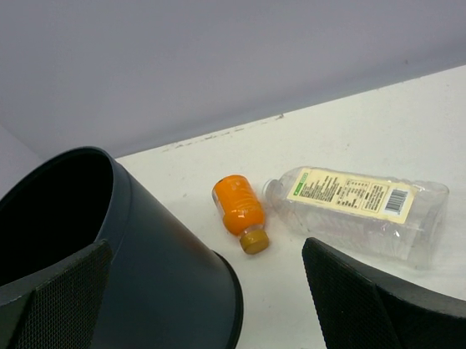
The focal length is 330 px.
From this photo, how wide is the small orange bottle located at [237, 202] in centimetres? Return JSON.
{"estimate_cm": 6.0}
How long is the small orange bottle located at [237, 202] from one end to the other in centimetres? Return JSON.
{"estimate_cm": 12.3}
